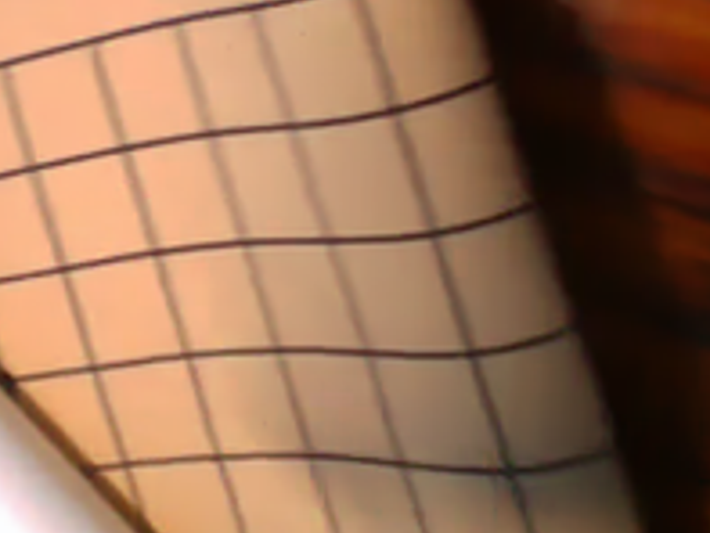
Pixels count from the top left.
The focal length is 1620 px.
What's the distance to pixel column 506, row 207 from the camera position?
10.7 inches
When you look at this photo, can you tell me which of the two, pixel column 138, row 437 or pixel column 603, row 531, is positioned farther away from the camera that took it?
pixel column 138, row 437
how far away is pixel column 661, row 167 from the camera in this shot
11.4 inches
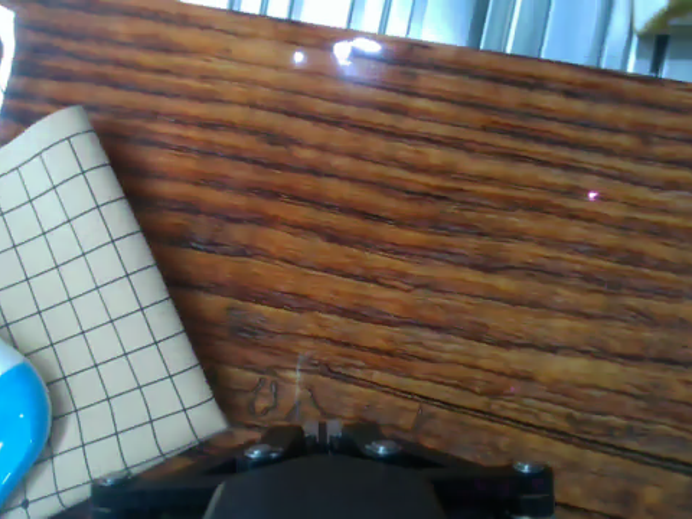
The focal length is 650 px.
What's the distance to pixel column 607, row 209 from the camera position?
16.4 inches
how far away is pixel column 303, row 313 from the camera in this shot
16.5 inches
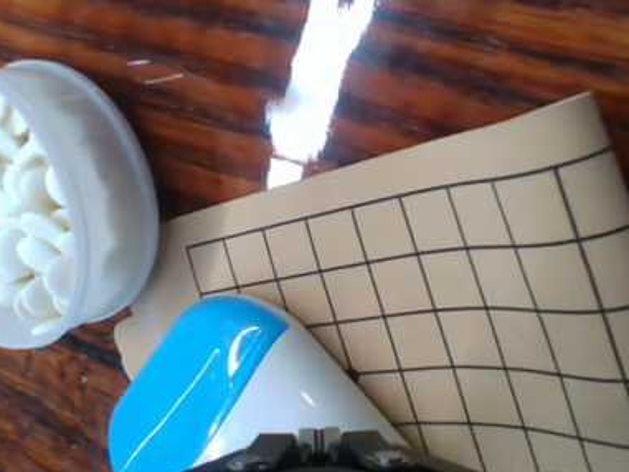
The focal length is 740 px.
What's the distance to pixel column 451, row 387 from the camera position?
10.8 inches
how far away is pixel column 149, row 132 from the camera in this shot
13.2 inches
